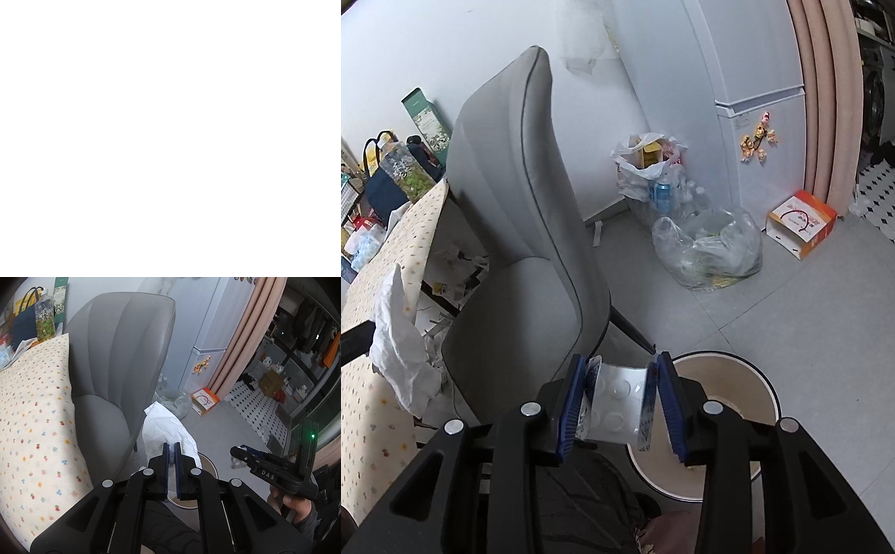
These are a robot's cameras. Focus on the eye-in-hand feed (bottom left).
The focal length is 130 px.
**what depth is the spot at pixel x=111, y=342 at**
39.1 cm.

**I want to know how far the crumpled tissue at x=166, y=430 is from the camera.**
12.7 cm.

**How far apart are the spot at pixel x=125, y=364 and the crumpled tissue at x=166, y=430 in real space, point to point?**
35.5 cm.

